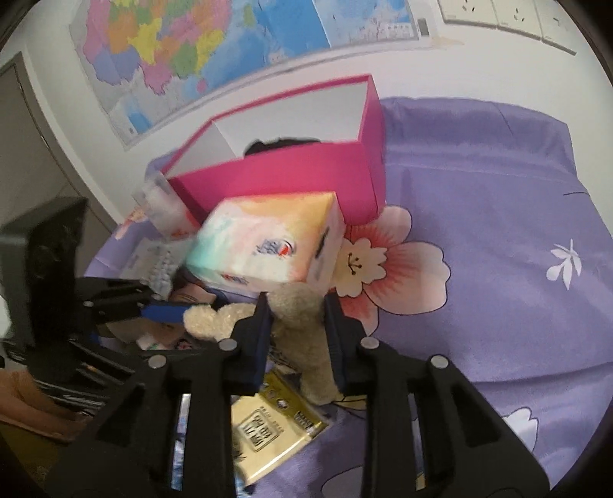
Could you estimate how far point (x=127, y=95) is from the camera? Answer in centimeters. Looks like 45 centimeters.
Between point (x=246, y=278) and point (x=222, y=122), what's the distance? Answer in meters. About 0.32 meters, straight-line.
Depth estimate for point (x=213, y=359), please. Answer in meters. Looks like 0.07 meters.
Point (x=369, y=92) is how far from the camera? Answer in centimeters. It's roughly 20 centimeters from the lens.
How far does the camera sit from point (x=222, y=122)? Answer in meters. About 0.36 meters.
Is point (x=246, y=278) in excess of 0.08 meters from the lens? yes
